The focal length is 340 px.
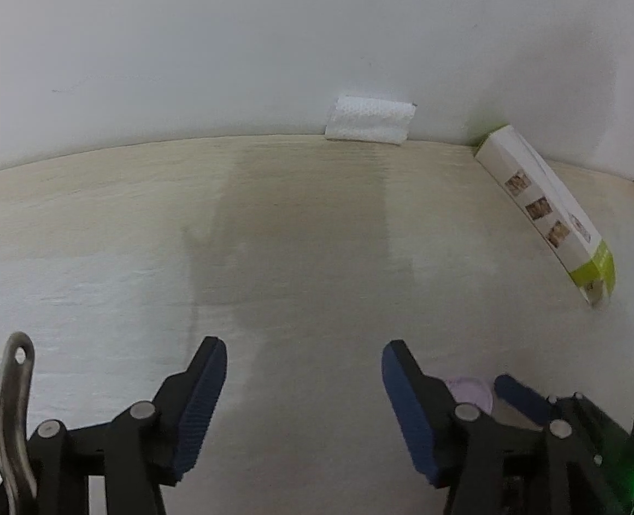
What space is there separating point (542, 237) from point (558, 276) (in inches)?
1.65

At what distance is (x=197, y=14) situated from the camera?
0.165 meters

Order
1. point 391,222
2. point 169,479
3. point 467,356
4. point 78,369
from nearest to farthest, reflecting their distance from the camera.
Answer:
point 169,479, point 78,369, point 467,356, point 391,222

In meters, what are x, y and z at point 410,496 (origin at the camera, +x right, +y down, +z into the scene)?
(0.060, 0.149, 0.165)

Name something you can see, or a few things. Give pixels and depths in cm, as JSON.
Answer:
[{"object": "folded white paper towel", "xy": [368, 119], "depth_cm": 27.0}]

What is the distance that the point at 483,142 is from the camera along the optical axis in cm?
31.5

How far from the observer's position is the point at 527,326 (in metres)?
0.233

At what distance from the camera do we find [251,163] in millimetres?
255

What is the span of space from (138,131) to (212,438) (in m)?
0.241

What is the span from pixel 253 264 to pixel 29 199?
0.693ft

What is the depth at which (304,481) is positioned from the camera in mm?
162

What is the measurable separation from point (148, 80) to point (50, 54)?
0.086 meters

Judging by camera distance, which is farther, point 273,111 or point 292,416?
point 273,111

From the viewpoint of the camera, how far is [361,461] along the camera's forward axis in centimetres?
17.2

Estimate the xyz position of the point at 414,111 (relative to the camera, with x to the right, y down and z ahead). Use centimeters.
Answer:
(8.8, -13.1, 27.2)

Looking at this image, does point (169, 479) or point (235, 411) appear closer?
point (169, 479)

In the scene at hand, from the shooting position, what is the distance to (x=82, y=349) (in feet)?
0.556

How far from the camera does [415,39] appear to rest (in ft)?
0.678
